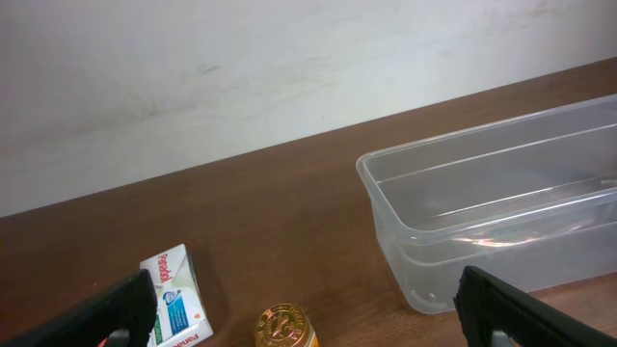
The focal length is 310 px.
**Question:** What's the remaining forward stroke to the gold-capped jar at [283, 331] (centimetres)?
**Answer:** 7.7 centimetres from the fingertips.

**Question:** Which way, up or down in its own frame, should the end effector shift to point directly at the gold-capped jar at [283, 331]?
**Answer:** It's down.

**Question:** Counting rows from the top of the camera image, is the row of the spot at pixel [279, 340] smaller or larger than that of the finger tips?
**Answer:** The row number is larger for the spot at pixel [279, 340].

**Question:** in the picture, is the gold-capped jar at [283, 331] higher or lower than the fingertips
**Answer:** The gold-capped jar at [283, 331] is lower in the picture.

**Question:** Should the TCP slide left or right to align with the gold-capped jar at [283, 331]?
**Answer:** Left for the gold-capped jar at [283, 331].

